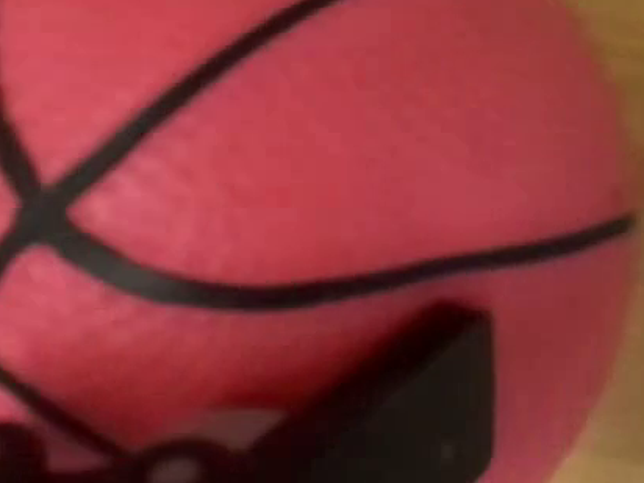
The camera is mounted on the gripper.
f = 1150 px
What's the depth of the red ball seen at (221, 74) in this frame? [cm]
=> Its depth is about 12.7 centimetres.
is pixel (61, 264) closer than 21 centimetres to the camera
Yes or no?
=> yes
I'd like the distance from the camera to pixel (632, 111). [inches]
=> About 8.5 inches from the camera.
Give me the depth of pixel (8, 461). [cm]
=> It's 10.7 centimetres away.
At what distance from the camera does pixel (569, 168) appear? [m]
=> 0.142 metres, roughly.
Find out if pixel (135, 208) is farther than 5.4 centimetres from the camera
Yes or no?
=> yes
